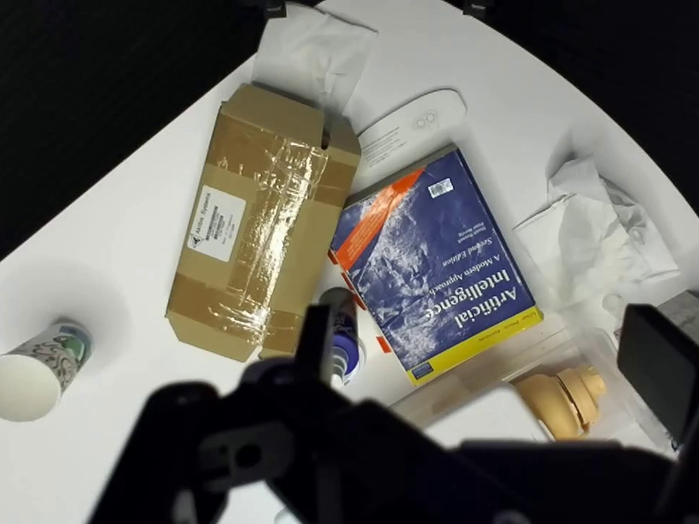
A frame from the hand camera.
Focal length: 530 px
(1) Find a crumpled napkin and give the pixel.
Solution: <593, 236>
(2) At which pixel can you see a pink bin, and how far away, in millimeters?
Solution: This image doesn't seem to have a pink bin in it.
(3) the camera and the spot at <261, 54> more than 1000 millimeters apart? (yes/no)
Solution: No
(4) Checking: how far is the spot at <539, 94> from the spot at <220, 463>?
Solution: Around 598 millimeters.
